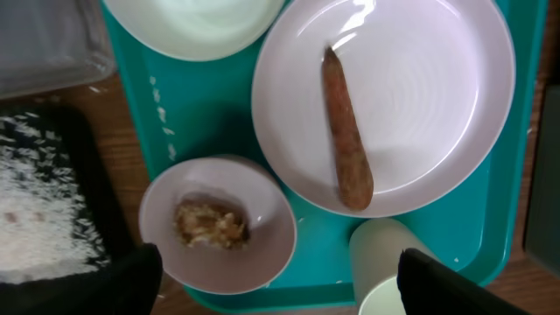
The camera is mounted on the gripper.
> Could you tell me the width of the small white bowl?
11.9 centimeters
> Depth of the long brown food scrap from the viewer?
21.6 centimeters
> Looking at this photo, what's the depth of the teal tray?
23.4 centimeters
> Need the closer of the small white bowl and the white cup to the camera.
the white cup
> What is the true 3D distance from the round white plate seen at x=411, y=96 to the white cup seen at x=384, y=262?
12.6 centimeters
